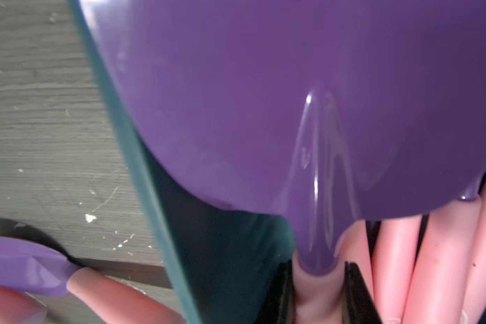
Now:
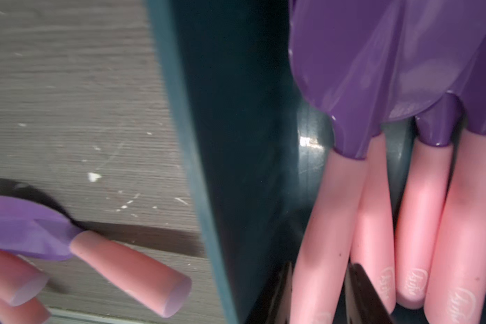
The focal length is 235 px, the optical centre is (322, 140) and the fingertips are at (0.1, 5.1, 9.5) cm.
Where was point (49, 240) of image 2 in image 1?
[47, 277]
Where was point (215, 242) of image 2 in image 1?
[193, 308]
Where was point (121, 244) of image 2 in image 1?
[117, 280]
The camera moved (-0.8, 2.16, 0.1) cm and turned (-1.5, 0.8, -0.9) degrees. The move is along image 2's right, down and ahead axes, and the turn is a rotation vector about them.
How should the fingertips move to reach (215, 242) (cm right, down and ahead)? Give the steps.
Match in image 1: (193, 308)
Lens distortion: small
Corrected for the turn = (193, 308) rotated by (1.5, -0.8, 0.9) degrees = (189, 298)
Parallax in y = 298 - 242 = 56 px
Pixels from centre = 298 - 140 = 158 px
Depth = (focal length * move down - pixels from centre * move ahead) / parallax = (235 * 2.16 - 158 * 0.1) / 56 = (507.6 - 15.8) / 56 = 491.8 / 56 = 8.8 cm
Right of the camera ~ -4.0 cm
Down from the camera ~ 3.5 cm
Offset = (right, down, depth) - fingertips = (-4.0, 3.5, 8.8) - (0.1, 5.1, 9.5) = (-4.1, -1.6, -0.7) cm
Between the fingers? maybe
